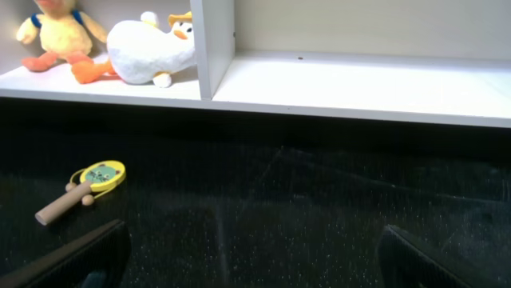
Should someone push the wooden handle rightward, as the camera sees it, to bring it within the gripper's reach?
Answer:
Yes.
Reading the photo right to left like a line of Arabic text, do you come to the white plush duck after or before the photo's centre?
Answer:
After.
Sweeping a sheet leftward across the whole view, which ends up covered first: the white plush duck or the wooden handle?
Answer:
The white plush duck.
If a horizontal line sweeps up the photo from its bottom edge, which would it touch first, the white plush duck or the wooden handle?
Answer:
The wooden handle.
